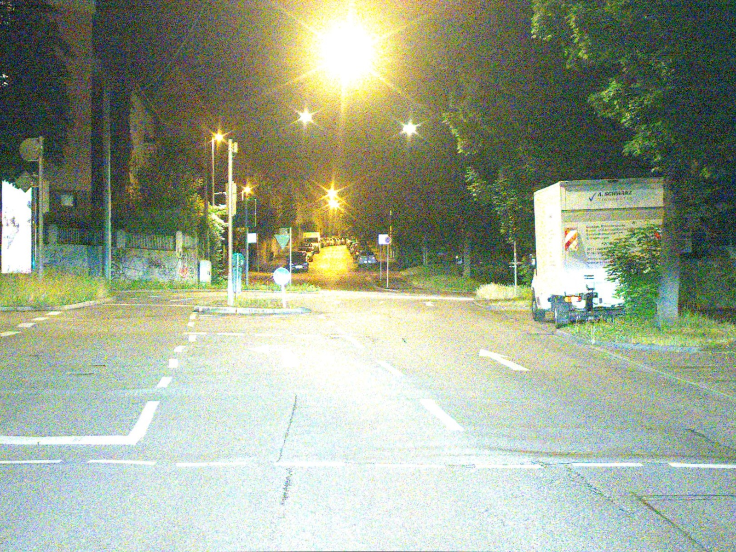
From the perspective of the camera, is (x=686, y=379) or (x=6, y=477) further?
(x=686, y=379)

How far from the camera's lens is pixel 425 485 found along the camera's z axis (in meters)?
10.6

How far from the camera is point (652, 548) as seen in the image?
8.43 m

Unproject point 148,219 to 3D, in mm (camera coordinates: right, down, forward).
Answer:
(-9913, -2544, 71192)

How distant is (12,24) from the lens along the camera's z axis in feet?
164

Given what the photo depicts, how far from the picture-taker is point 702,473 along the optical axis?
1134 centimetres

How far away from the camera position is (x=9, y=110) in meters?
48.6

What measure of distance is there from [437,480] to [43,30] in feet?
139

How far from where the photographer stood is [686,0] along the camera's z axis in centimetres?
2660

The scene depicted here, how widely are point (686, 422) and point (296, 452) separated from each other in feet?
14.7

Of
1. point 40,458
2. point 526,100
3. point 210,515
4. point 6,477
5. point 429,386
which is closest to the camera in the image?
point 210,515

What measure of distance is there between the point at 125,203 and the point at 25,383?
51.4 meters

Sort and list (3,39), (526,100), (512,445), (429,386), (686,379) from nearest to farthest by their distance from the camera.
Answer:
1. (512,445)
2. (429,386)
3. (686,379)
4. (526,100)
5. (3,39)

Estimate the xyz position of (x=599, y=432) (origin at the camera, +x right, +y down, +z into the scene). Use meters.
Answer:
(2.06, 1.38, 14.06)

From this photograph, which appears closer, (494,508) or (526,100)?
(494,508)

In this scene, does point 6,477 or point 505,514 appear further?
point 6,477

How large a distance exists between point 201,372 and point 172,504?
10.3m

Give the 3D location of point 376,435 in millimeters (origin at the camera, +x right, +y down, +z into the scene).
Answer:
(71, 1362, 13580)

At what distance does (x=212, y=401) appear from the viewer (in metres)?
16.3

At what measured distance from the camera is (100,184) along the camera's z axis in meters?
72.9

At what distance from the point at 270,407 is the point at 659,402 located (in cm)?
429

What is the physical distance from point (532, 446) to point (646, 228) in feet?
63.7

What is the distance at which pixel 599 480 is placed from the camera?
35.8ft
